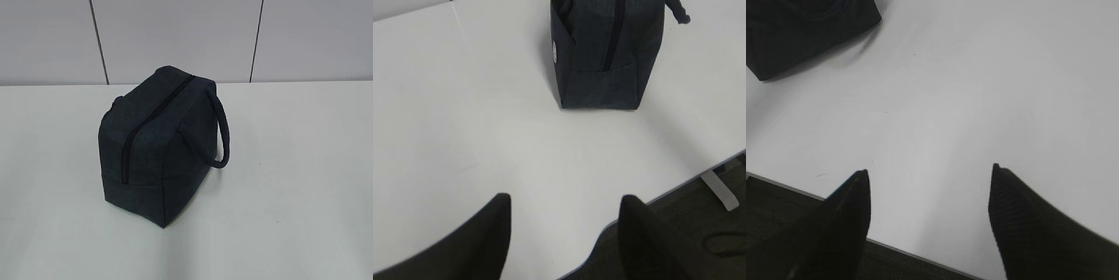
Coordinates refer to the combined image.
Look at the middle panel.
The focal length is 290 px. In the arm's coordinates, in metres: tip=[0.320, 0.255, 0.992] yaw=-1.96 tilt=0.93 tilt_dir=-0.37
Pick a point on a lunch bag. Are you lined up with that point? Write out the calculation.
Lunch bag: at (606, 65)
Going straight down, the gripper lands at: (564, 274)
Offset right in the picture ≈ 0.056 m
Offset up in the picture ≈ 0.247 m
Picture right, in the arm's axes = (cos(yaw), sin(yaw)) = (cos(-1.96), sin(-1.96)) = (-0.379, -0.925)
Picture up, in the arm's axes = (-sin(yaw), cos(yaw)) = (0.925, -0.379)
Move = offset right × picture right + offset up × picture up = 0.056 × (-0.379, -0.925) + 0.247 × (0.925, -0.379) = (0.207, -0.145) m
Target = tip + move = (0.320, 0.255) + (0.207, -0.145) = (0.527, 0.110) m
Distance to move = √(0.207² + (-0.145)²) = 0.253 m
Lined up (within 0.02 m)? 0.253 ≥ 0.02, so no
